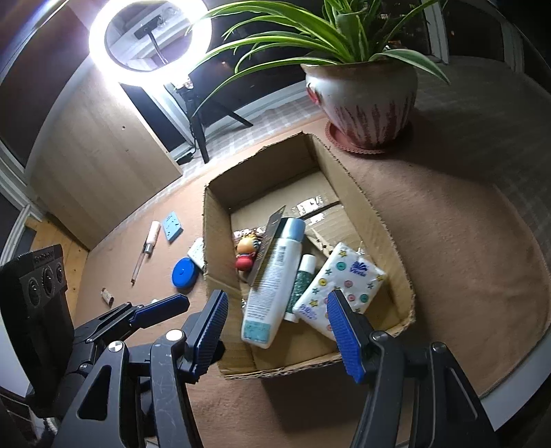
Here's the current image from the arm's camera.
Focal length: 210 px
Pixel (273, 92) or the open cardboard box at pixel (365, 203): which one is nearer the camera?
open cardboard box at pixel (365, 203)

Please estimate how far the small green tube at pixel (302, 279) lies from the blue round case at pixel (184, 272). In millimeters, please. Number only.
188

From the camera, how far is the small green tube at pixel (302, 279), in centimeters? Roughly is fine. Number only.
21

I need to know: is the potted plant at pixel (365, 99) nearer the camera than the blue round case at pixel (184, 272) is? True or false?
True

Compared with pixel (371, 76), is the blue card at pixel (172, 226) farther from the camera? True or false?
True

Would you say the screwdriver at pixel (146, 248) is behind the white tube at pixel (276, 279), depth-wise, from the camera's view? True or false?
True

